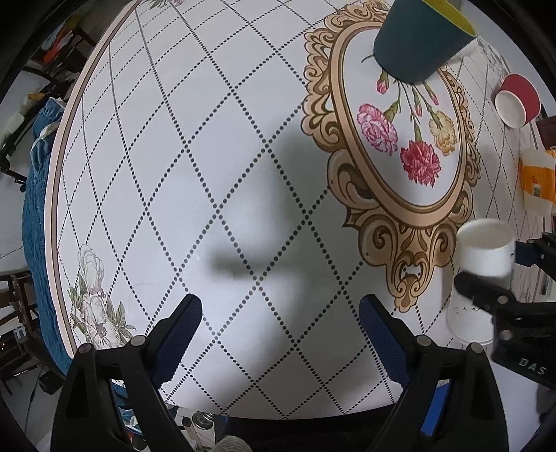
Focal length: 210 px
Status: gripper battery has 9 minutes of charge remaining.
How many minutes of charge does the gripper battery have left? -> The gripper battery has 9 minutes of charge left.
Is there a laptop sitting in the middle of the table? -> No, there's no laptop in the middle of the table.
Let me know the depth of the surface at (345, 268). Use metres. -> 0.238 m.
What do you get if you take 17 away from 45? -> Taking 17 away from 45 leaves 28.
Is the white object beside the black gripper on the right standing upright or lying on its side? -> It looks like it's standing upright.
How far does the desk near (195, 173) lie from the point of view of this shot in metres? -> 0.228 m.
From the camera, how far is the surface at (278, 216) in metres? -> 0.233 m.
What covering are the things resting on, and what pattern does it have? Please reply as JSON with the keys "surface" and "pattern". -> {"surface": "white tablecloth", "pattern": "dark diamond lattice with flowers and an ornate brown border"}
